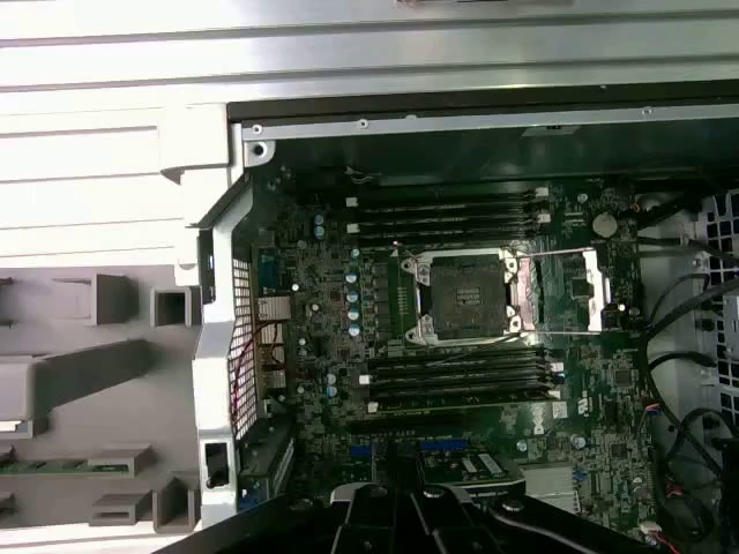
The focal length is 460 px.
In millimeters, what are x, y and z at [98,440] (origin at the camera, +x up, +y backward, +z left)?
(-127, -367, 218)

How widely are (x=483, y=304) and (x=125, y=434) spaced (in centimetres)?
30.7

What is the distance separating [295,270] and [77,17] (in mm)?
284

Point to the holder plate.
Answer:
(16, 390)

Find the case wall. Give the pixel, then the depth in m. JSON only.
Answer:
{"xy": [221, 347], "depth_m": 0.213}

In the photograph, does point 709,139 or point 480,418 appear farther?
point 480,418

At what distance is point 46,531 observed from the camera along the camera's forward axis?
370 mm

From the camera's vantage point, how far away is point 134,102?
38.1cm

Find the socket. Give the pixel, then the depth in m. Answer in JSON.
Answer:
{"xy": [464, 298], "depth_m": 0.363}

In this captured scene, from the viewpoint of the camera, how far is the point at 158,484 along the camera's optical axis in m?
0.367

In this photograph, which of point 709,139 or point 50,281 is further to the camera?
point 50,281

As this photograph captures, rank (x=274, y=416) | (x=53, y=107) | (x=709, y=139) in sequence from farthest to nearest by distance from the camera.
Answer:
(x=53, y=107) > (x=274, y=416) > (x=709, y=139)

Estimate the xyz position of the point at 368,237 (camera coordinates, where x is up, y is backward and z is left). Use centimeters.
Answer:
(3.6, -36.2, -0.1)

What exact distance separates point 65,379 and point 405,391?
9.01 inches

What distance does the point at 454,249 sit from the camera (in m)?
0.364

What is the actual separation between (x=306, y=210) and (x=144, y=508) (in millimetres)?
267

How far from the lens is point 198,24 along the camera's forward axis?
0.383 metres

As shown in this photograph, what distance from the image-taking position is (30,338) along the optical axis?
0.368 m

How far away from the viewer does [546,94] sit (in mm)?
217

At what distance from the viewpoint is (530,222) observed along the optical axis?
0.361m
